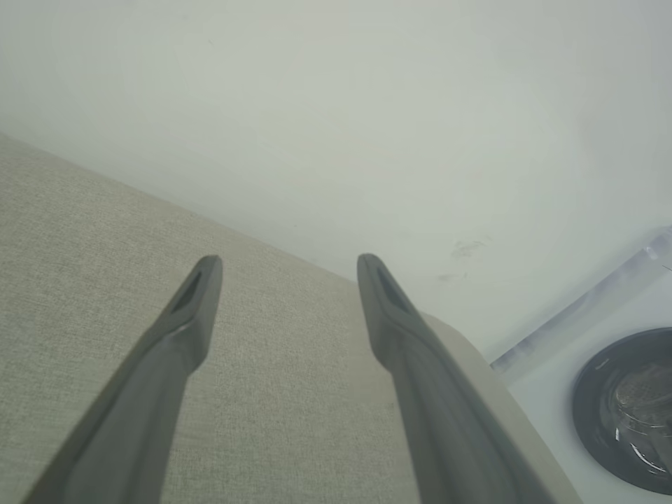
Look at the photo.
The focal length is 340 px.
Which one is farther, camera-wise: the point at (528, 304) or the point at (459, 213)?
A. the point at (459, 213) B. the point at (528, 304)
B. the point at (528, 304)
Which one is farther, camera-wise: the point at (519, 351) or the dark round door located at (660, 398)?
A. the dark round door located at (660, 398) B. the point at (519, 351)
B. the point at (519, 351)
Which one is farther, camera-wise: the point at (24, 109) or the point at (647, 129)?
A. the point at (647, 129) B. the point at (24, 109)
A. the point at (647, 129)
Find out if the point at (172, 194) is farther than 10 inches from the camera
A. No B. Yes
B. Yes
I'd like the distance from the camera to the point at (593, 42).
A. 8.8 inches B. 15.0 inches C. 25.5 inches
C. 25.5 inches
